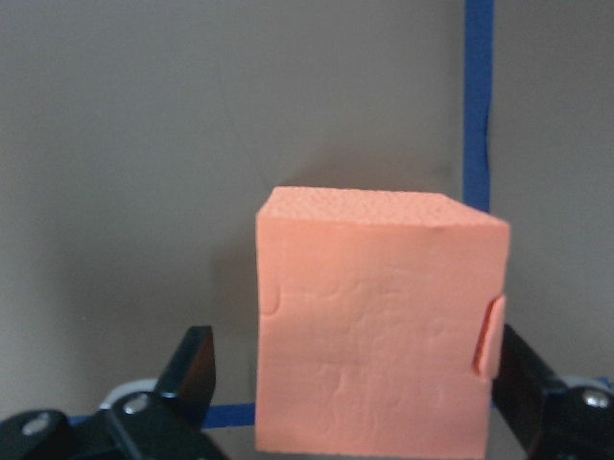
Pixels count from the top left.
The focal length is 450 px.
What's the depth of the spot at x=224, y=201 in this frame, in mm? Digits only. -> 163
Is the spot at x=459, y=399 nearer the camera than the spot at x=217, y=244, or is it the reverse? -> spot at x=459, y=399
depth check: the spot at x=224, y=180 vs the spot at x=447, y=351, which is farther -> spot at x=224, y=180
